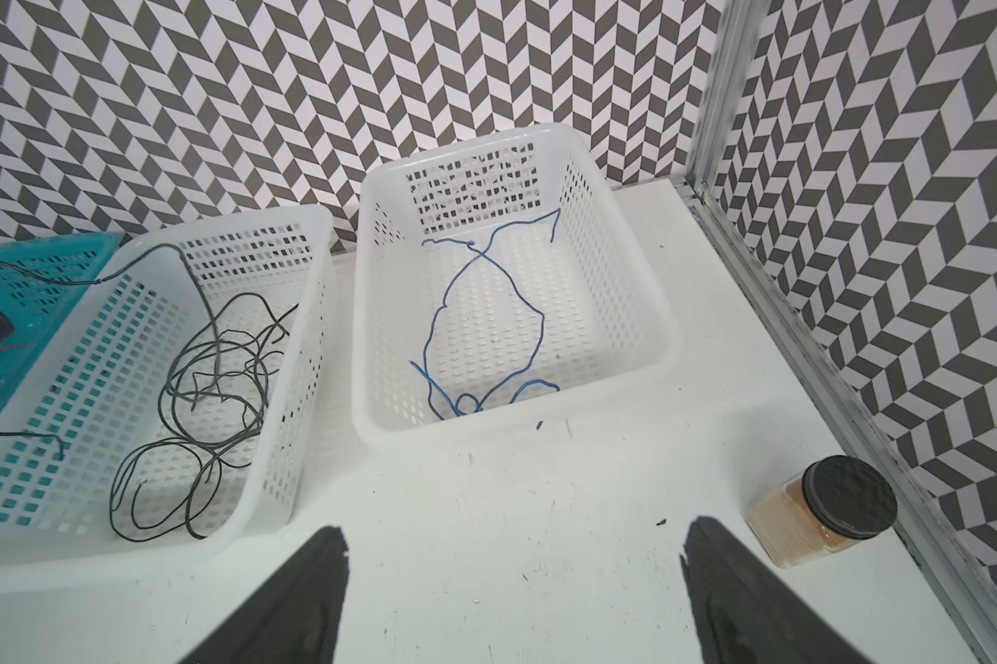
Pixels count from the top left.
Q: In photo terms, if a rope tied to the black lid is pulled leftwards, does the black lid move toward the centre or away from the centre?
a: away from the centre
b: toward the centre
A: b
Q: Which word should not go in the gap of 'in real life, the white basket @ <471, 186> is ___ than the black lid', bigger or smaller?
a: smaller
b: bigger
A: a
Q: Scanned at equal distance, which of the white basket @ <471, 186> or the black lid would fill more pixels of a time-of-flight sensor's image?
a: the black lid
b: the white basket
A: b
Q: Would turning the camera right reduce the error in centring the black lid?
a: no
b: yes
A: b
